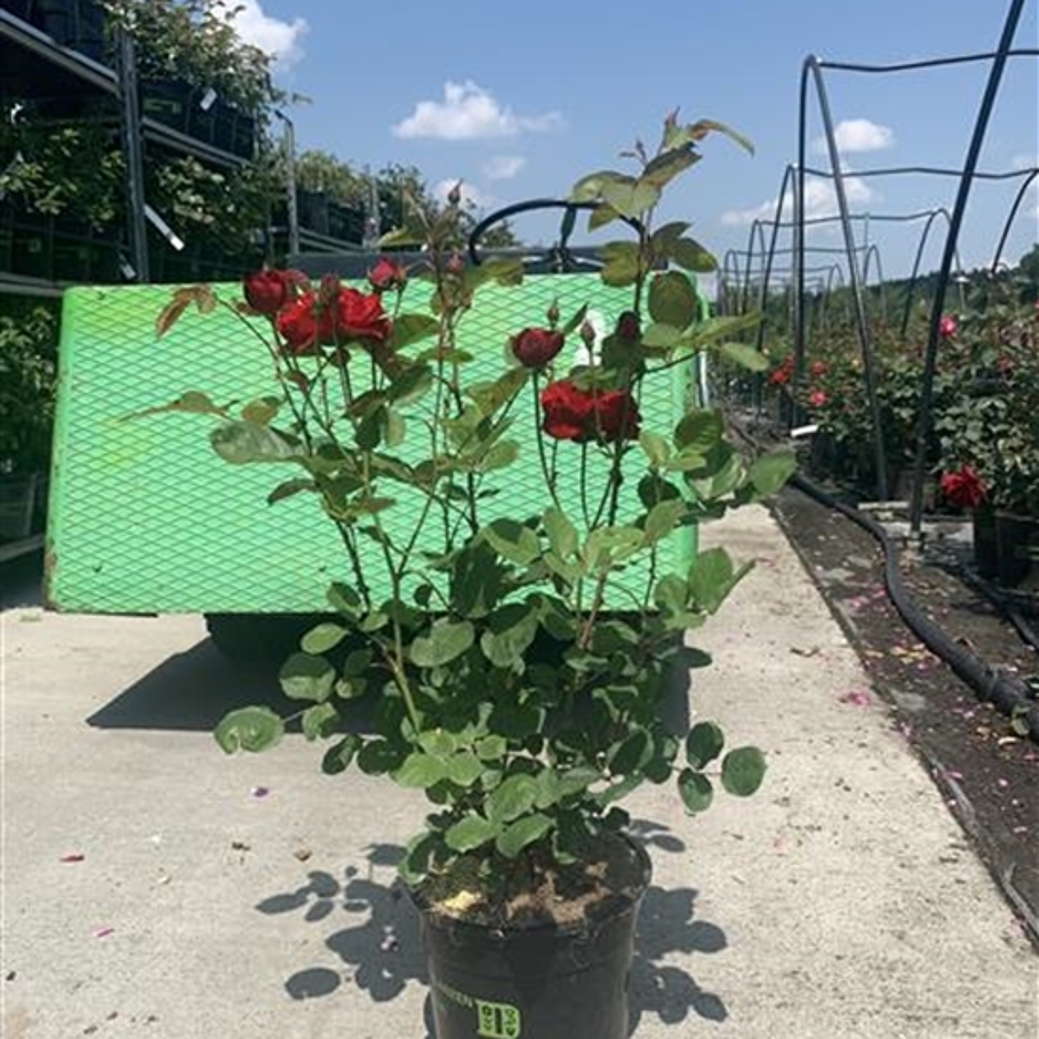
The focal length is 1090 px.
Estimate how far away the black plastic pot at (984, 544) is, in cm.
498.0
